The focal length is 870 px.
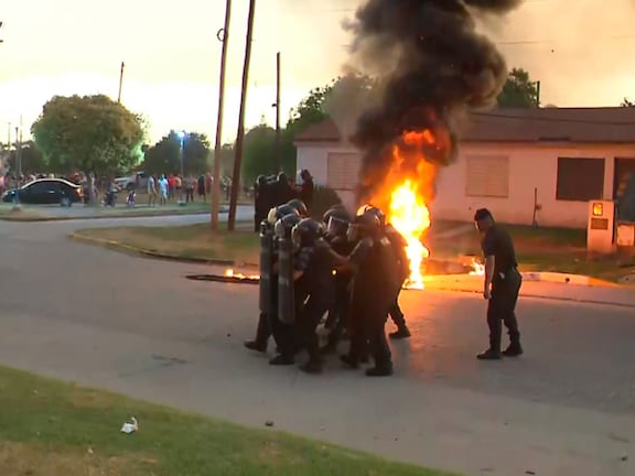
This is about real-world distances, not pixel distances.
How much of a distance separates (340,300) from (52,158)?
136 feet

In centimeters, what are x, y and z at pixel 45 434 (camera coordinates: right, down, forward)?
(-154, 112, 489)

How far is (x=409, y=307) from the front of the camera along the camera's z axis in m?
11.7

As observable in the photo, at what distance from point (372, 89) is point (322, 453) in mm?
12362

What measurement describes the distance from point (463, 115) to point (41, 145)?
108ft

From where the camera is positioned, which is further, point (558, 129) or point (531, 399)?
point (558, 129)

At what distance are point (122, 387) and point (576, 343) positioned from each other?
4988 millimetres

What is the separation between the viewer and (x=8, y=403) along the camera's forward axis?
5.64 metres

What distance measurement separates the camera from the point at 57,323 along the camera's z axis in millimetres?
9978

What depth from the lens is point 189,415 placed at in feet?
18.7

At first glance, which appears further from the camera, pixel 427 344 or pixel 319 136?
pixel 319 136

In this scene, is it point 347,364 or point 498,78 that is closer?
point 347,364

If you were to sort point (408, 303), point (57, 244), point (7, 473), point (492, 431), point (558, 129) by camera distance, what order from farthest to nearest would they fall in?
point (558, 129) → point (57, 244) → point (408, 303) → point (492, 431) → point (7, 473)

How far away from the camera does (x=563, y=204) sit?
25.5 meters

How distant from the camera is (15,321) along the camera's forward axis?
10070 millimetres

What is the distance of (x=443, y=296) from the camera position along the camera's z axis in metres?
12.9

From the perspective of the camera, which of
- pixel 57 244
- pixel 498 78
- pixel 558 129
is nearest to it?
pixel 498 78

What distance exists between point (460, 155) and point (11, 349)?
2024 cm

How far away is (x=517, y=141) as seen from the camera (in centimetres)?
2606

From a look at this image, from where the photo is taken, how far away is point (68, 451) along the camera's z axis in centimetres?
458

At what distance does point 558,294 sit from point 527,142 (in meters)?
13.5

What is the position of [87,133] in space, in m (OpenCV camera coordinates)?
(-11.48, -5.21, 43.03)

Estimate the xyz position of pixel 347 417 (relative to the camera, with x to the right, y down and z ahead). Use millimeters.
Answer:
(220, 1304, 6357)
